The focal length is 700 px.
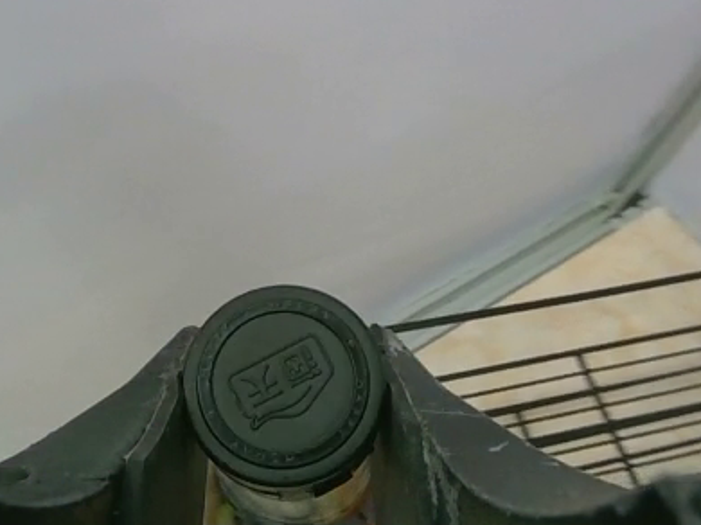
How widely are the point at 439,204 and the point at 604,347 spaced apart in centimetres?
23.8

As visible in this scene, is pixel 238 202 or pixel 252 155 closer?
pixel 252 155

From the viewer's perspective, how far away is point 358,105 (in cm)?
38.4

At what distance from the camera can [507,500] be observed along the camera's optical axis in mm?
62

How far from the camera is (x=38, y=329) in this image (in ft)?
1.196

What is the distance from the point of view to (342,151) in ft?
1.355

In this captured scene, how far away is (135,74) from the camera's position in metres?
0.268

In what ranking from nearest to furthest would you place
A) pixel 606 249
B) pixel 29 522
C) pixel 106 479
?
pixel 29 522 → pixel 106 479 → pixel 606 249

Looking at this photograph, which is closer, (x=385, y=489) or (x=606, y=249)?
(x=385, y=489)

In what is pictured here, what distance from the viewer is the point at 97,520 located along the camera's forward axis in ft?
0.197

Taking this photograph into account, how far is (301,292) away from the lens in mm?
118

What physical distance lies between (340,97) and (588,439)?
43.6 centimetres

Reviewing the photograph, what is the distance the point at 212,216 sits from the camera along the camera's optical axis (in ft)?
1.258

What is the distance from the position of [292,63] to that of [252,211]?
108 mm

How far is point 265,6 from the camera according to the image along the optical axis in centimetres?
28.3

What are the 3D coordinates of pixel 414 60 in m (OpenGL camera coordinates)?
(0.034, 0.109, -0.381)

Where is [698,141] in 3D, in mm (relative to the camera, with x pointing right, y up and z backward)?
(362, 127, -764)

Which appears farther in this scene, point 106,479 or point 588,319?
point 588,319

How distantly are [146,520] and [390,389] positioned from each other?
1.79 inches

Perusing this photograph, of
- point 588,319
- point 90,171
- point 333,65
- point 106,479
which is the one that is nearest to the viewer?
point 106,479

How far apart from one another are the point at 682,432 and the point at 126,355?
0.510 m

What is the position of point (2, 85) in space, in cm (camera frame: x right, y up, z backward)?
(-12.2, 6.2, -23.4)

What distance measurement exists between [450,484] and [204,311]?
0.414 meters
